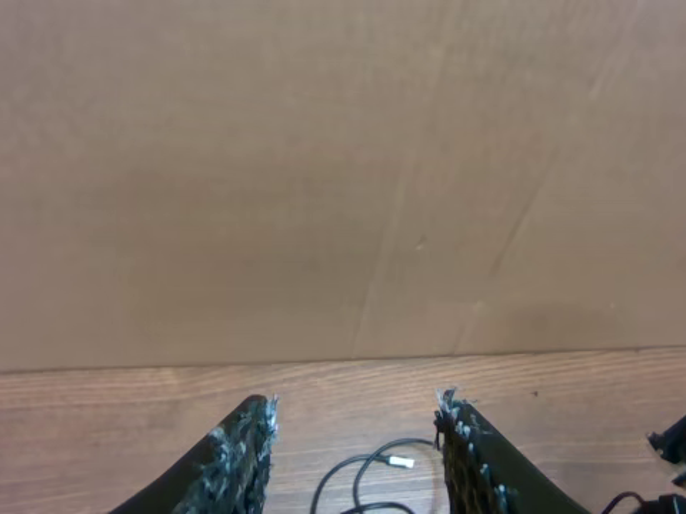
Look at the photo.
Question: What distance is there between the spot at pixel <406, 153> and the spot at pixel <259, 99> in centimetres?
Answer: 12.8 cm.

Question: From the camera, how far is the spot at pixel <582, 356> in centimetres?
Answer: 68.1 cm.

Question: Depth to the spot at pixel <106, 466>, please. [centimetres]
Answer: 53.0 cm.

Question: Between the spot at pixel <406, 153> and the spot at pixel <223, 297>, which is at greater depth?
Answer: The spot at pixel <223, 297>.

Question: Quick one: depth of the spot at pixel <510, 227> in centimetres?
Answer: 47.3 cm.

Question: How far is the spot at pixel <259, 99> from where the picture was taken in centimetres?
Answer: 34.6 cm.

